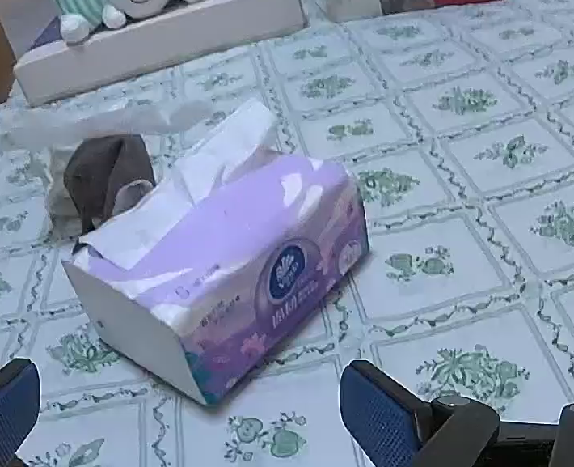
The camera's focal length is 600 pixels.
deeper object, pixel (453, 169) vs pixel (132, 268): pixel (453, 169)
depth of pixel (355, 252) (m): 0.339
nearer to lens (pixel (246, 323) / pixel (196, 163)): pixel (246, 323)
